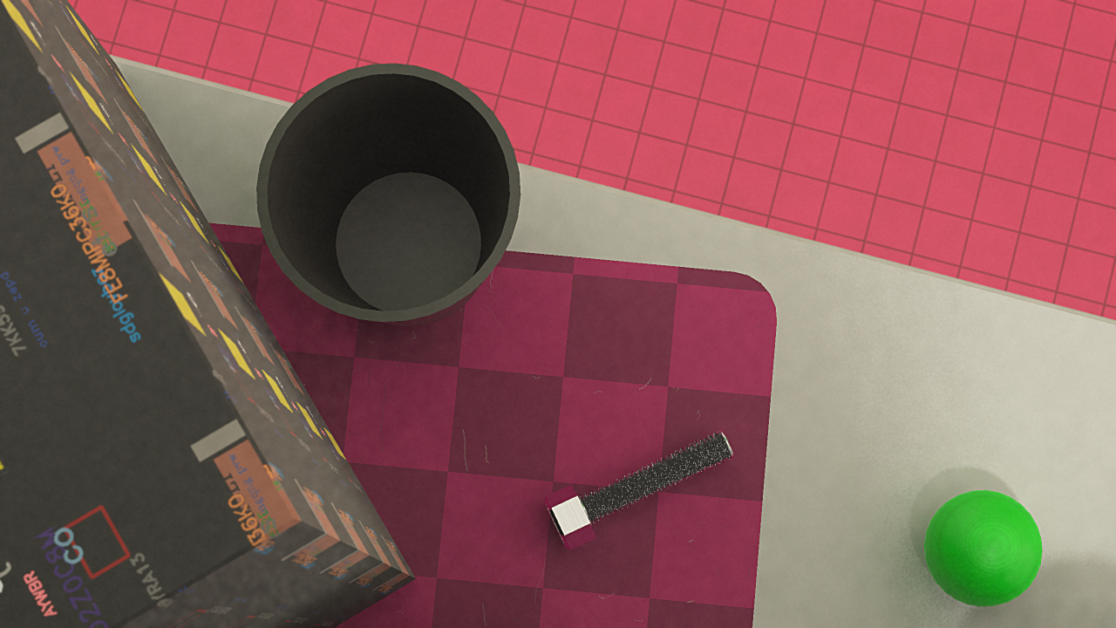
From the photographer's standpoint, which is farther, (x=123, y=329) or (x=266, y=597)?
(x=266, y=597)

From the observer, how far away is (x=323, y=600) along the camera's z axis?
0.535 metres

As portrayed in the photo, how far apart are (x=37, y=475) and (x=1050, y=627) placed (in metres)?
0.373

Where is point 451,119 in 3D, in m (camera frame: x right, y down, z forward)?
(-0.031, -0.056, 0.611)

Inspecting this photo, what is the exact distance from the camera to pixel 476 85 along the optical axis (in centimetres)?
161.3

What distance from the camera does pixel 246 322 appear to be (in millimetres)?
551

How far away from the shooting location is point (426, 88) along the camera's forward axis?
59.7 centimetres

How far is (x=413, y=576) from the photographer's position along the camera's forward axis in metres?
0.639

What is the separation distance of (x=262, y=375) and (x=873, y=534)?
234 millimetres

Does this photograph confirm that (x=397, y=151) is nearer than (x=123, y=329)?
No

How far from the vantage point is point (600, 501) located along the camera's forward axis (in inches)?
25.15

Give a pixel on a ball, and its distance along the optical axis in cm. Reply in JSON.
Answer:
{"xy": [983, 548], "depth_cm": 61.4}

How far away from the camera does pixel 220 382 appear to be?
370mm

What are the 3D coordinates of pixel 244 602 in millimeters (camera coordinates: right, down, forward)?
(-65, 59, 436)

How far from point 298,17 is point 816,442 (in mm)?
1043

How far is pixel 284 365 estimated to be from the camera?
0.616m

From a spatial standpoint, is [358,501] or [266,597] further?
[358,501]

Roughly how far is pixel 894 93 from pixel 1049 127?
120mm
